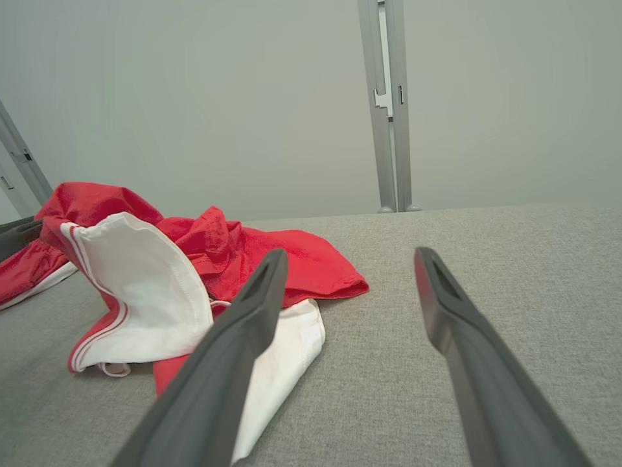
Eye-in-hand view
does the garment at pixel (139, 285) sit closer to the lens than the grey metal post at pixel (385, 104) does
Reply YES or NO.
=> YES
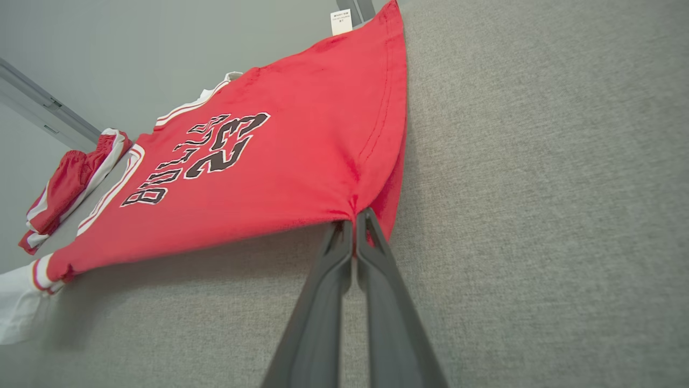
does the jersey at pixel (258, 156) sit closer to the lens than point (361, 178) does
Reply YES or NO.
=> NO
